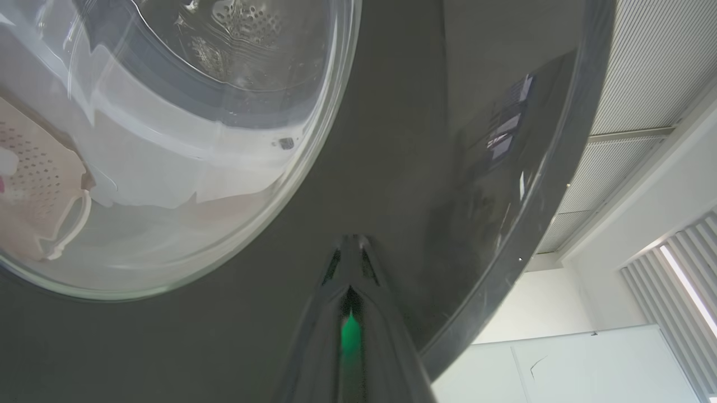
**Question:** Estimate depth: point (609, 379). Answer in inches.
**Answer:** ~44.2 inches

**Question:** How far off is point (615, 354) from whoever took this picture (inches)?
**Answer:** ~46.0 inches

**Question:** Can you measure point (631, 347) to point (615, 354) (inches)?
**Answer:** ~3.2 inches

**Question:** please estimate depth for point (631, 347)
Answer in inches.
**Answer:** ~46.0 inches

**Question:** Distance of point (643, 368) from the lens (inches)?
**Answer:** ~44.1 inches

